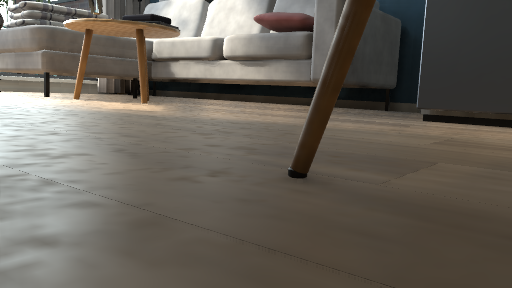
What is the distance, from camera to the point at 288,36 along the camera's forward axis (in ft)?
7.897

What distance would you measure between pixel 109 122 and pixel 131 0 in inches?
139.47

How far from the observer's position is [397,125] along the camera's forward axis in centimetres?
144.9

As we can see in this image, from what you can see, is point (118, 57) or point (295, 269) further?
point (118, 57)

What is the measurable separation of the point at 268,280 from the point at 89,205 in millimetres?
174

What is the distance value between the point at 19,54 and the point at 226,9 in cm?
148.2

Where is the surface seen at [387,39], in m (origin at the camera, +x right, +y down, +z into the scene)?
(0.817, -0.649, 2.717)

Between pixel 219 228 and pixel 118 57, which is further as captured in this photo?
pixel 118 57

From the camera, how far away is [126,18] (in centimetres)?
249.7

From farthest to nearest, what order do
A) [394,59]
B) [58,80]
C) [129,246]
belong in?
[58,80] > [394,59] > [129,246]

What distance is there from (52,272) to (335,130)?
0.970 m

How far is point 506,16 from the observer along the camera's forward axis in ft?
5.070

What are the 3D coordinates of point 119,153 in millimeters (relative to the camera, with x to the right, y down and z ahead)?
(-180, 13, 578)

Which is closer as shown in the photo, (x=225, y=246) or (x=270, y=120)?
(x=225, y=246)

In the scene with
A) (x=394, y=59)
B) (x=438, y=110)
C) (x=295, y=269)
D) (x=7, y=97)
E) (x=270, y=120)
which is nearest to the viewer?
(x=295, y=269)

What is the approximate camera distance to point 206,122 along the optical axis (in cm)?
119.5

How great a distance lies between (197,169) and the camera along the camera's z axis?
1.601 ft

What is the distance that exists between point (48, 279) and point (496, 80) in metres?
1.706

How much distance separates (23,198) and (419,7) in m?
2.949

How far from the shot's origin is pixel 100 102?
222.6 cm

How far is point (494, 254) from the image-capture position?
258 millimetres

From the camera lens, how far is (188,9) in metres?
3.639

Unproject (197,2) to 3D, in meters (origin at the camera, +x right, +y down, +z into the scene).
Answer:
(-0.482, -1.165, 3.601)
